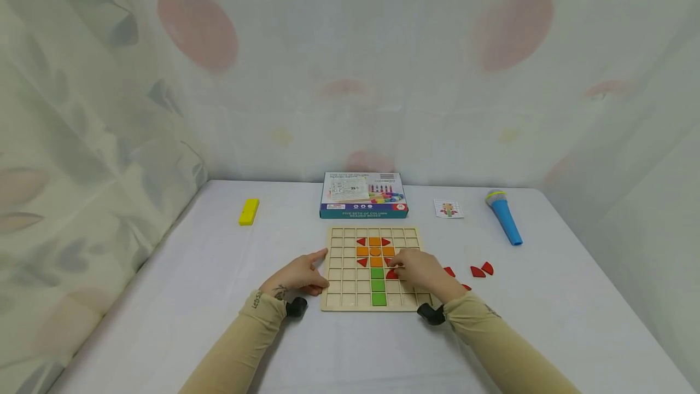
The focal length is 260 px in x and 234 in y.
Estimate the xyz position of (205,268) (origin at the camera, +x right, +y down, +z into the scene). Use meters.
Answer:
(-0.333, 0.174, 0.563)

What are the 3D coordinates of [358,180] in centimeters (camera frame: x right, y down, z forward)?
(0.5, -5.1, 74.2)

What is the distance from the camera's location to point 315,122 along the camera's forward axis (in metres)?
0.668

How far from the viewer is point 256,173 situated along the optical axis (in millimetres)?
794

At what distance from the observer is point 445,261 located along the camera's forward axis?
1.906 feet

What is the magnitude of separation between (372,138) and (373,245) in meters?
0.319

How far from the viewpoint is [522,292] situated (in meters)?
0.513

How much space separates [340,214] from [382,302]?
0.254 m

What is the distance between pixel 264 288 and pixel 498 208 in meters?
0.606

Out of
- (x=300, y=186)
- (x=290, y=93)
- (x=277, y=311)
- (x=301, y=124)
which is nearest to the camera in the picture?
(x=277, y=311)

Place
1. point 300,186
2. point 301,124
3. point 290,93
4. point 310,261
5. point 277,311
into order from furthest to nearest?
point 300,186, point 301,124, point 290,93, point 310,261, point 277,311

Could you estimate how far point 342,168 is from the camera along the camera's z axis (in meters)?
0.784

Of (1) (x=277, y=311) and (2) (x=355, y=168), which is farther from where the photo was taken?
(2) (x=355, y=168)

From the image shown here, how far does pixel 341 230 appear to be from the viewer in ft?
2.075

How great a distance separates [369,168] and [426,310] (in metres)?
0.470

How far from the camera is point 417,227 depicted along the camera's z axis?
2.139ft

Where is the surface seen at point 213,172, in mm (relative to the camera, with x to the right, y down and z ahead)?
(-441, -83, 786)

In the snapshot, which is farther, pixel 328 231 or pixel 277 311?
pixel 328 231

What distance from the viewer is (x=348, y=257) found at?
0.580 metres

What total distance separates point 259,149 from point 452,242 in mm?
587

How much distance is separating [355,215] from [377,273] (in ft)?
0.577

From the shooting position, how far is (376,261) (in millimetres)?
570

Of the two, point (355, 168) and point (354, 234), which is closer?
point (354, 234)
